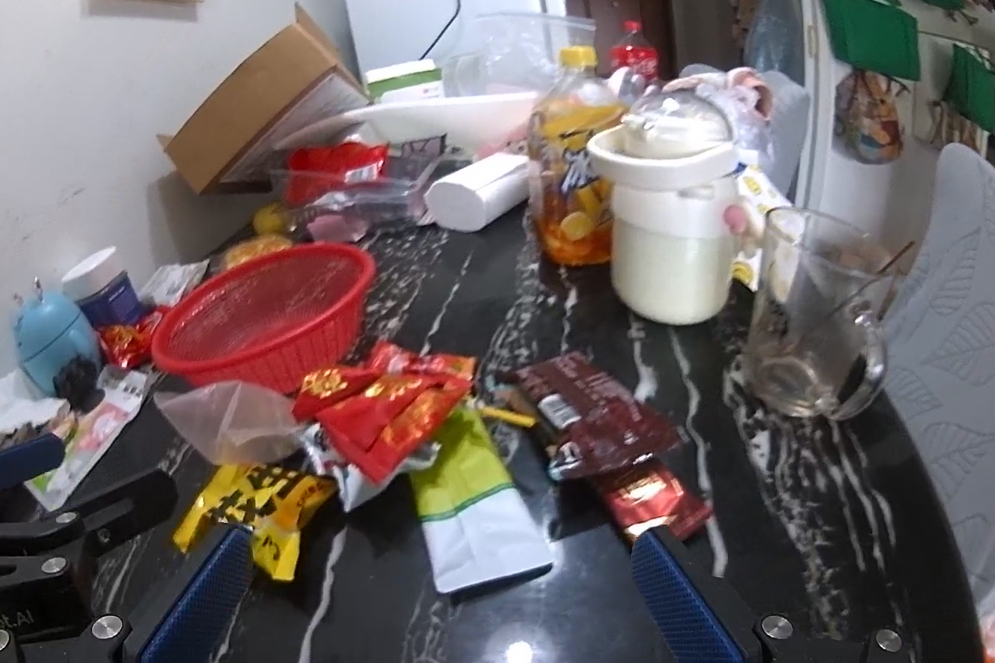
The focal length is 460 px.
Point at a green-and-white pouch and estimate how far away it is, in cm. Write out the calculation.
Pixel: (475, 511)
Edge pixels: (416, 512), (515, 486)
Apparent size = sqrt((515 - 416)**2 + (512 - 486)**2) = 102 px
Real size ~ 4.9 cm
Depth = focal length * real size / apparent size = 460 * 4.9 / 102 = 22.1 cm
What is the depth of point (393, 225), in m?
0.53
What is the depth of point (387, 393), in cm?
22.5
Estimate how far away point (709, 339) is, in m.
0.29
